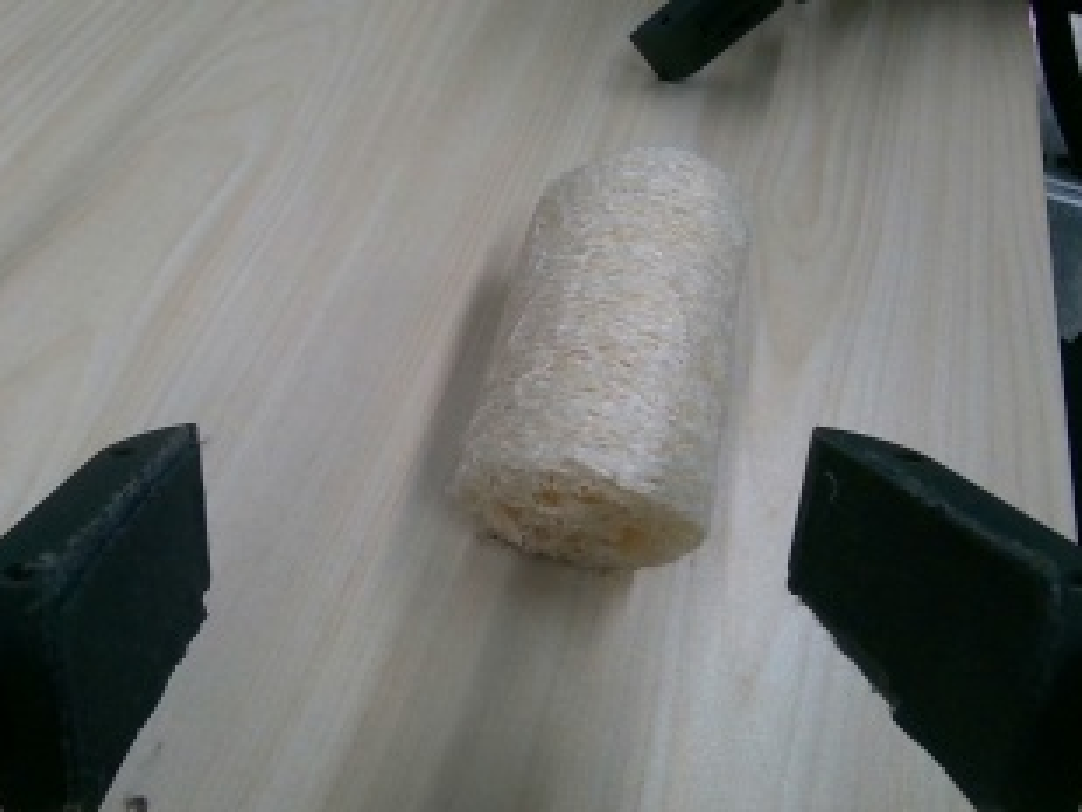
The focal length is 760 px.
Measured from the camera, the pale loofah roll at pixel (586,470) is 12.4 cm away.
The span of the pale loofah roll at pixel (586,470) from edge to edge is 4.3 cm.
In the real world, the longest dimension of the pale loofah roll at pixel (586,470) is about 8.7 cm.
